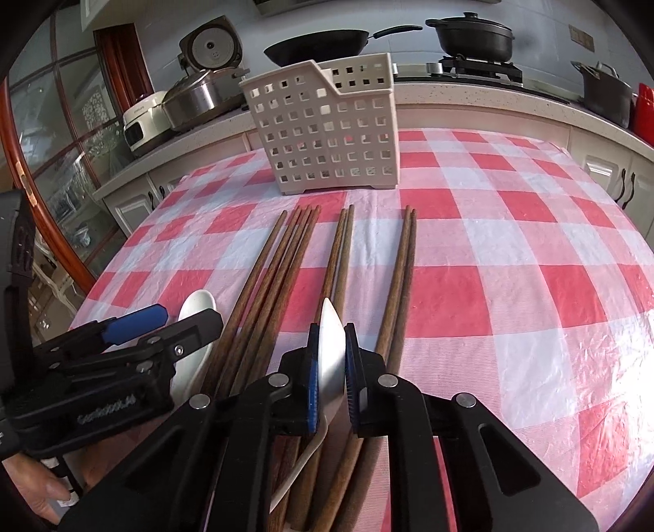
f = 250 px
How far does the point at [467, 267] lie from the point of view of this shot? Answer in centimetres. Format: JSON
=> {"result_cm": 16.3}
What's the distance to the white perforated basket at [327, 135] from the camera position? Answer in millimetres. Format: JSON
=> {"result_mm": 225}
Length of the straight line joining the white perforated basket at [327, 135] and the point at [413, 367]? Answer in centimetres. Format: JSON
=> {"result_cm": 21.6}
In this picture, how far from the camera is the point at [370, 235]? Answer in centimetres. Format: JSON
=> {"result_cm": 20.6}
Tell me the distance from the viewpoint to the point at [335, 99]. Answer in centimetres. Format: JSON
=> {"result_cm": 19.5}
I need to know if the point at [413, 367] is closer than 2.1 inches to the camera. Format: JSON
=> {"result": false}
